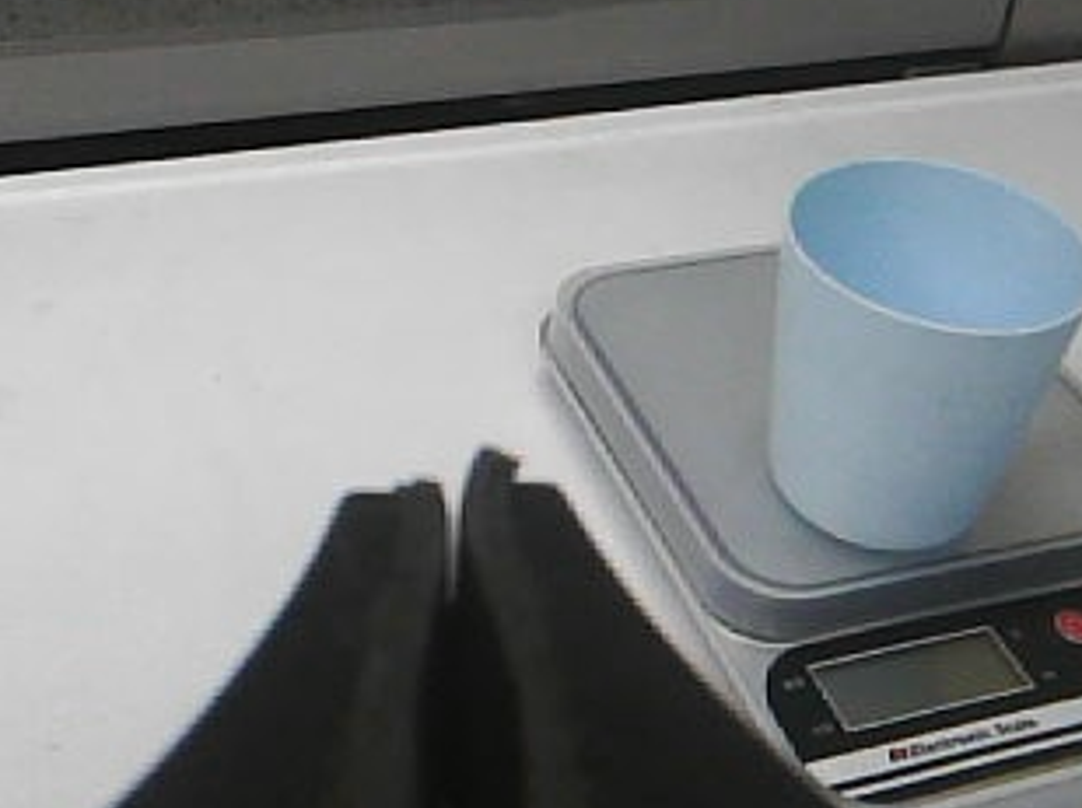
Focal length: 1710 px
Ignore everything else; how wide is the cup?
Around 6.6 centimeters

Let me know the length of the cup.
Around 10.2 centimeters

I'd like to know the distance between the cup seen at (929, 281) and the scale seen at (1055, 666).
Around 10.3 centimeters

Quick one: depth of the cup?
Around 46.4 centimeters

